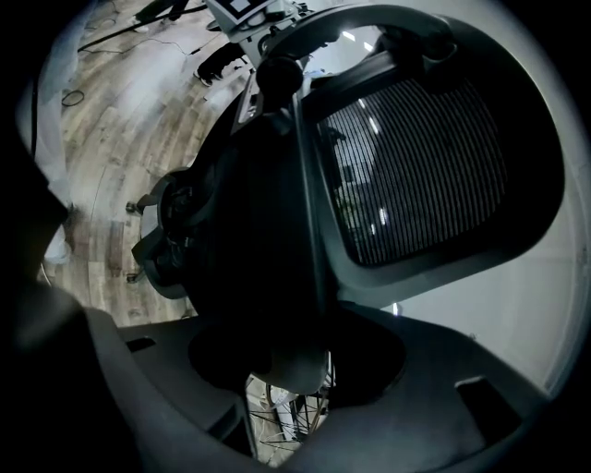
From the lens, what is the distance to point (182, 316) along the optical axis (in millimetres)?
702
